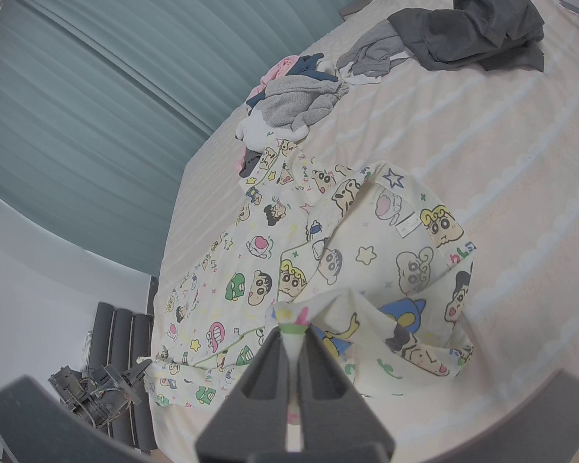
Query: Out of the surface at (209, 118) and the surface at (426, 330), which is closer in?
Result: The surface at (426, 330)
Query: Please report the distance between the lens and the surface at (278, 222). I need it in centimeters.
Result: About 31.9 centimeters
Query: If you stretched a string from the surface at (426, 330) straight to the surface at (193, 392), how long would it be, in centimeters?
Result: About 36.1 centimeters
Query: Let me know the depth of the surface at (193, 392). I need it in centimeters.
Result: About 25.1 centimeters
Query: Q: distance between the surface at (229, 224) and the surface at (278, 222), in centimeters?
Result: About 16.0 centimeters
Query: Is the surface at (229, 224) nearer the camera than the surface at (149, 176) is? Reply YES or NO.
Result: YES
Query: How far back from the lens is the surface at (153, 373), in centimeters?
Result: About 29.3 centimeters
